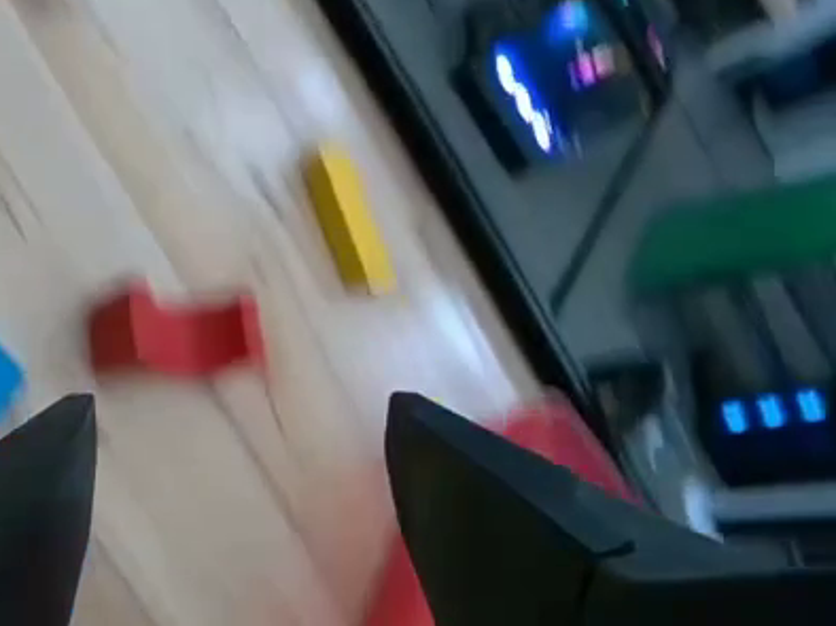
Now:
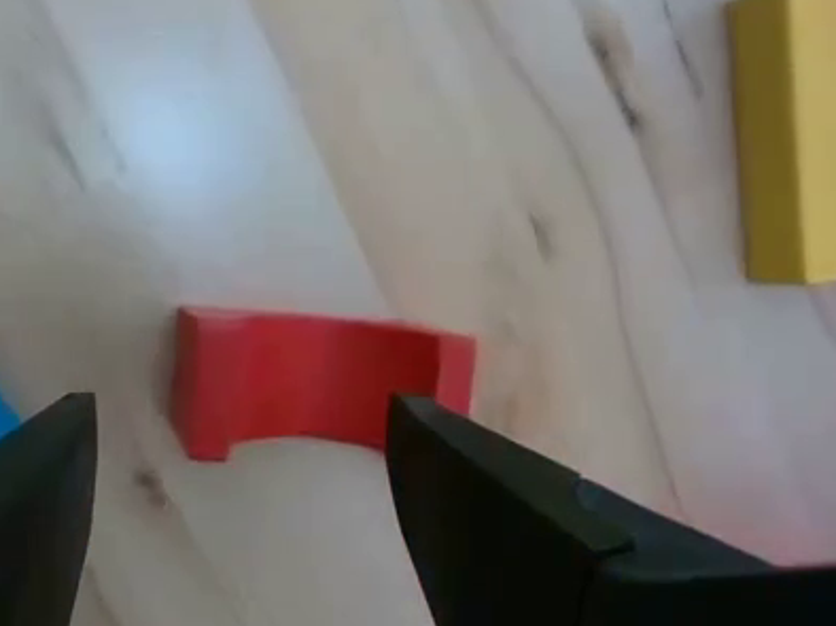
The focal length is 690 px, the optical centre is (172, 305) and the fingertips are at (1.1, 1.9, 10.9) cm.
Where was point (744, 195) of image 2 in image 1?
[332, 251]
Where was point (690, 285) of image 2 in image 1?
[324, 295]
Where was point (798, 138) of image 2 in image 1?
[345, 219]
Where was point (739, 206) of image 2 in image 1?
[331, 257]
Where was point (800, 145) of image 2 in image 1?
[347, 222]
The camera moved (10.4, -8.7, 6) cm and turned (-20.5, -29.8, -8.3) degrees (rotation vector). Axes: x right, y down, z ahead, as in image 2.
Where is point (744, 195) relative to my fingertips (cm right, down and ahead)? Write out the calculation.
Same point in image 1: (332, 251)
Lens distortion: small
Corrected for the turn = (332, 251) rotated by (20.5, 29.8, 8.3) degrees = (903, -21)
Shift in y = -21 − 195 = -216 px
Pixels from centre = -21 − 305 = -326 px
Depth = (focal length × move down − pixels from centre × move ahead) ÷ shift = (690 × (-8.7) − (-326) × 6) ÷ (-216) = (-6003 − (-1956)) ÷ (-216) = -4047 ÷ (-216) = 18.7 cm
Right of the camera ≈ 15.7 cm
Down from the camera ≈ -3.0 cm
Offset = (right, down, depth) − fingertips = (15.7, -3.0, 18.7) − (1.1, 1.9, 10.9) = (14.6, -4.9, 7.8) cm
Would the fingertips close on that exact spot? no
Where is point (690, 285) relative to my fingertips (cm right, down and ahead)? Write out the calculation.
Same point in image 1: (324, 295)
Lens distortion: small
Corrected for the turn = (324, 295) rotated by (20.5, 29.8, 8.3) degrees = (860, 48)
Shift in y = 48 − 285 = -237 px
Pixels from centre = 48 − 305 = -257 px
Depth = (focal length × move down − pixels from centre × move ahead) ÷ shift = (690 × (-8.7) − (-257) × 6) ÷ (-237) = (-6003 − (-1542)) ÷ (-237) = -4461 ÷ (-237) = 18.8 cm
Right of the camera ≈ 14.3 cm
Down from the camera ≈ -0.6 cm
Offset = (right, down, depth) − fingertips = (14.3, -0.6, 18.8) − (1.1, 1.9, 10.9) = (13.2, -2.5, 7.9) cm
Would the fingertips close on that exact spot? no
